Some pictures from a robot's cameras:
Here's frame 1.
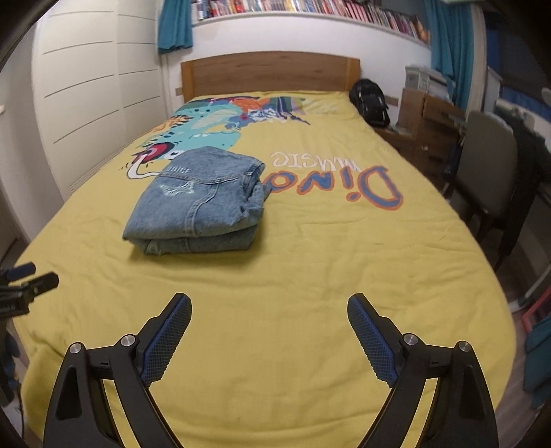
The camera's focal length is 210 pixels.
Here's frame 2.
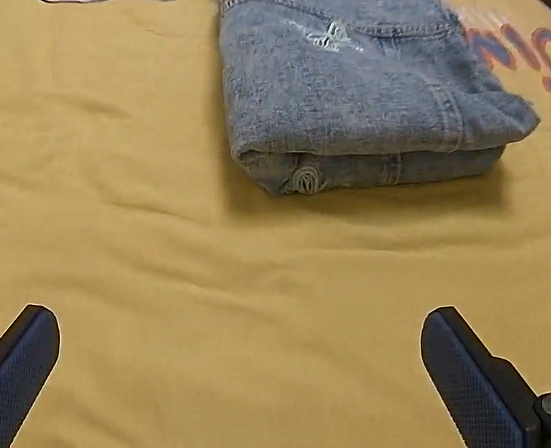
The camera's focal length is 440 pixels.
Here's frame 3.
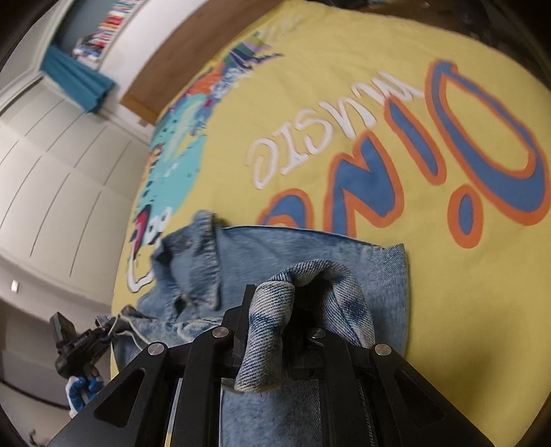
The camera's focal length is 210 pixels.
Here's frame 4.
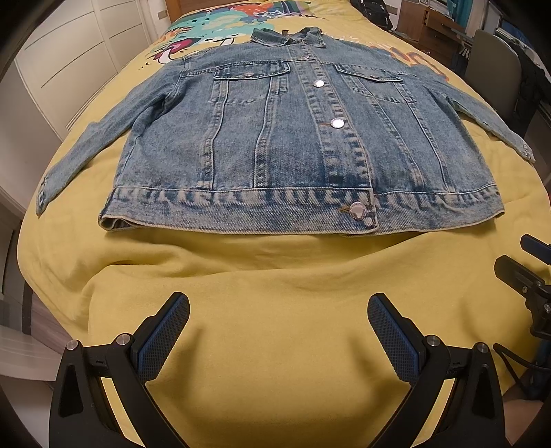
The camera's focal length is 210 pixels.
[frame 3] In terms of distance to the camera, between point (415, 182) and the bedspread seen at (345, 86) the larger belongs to the bedspread seen at (345, 86).
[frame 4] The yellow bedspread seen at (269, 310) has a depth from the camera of 16.1 centimeters.
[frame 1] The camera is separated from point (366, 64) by 128.9 centimeters.
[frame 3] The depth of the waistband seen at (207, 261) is 25.6 centimeters.
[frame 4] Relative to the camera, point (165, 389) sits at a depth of 11.9 centimeters.
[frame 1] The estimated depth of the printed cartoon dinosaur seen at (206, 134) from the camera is 86.3 centimeters.
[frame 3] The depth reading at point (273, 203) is 25.3 centimeters.
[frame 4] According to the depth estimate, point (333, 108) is 22.8 centimeters from the camera.
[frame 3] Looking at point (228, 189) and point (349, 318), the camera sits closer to point (349, 318).
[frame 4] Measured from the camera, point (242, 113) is 23.9 centimeters away.
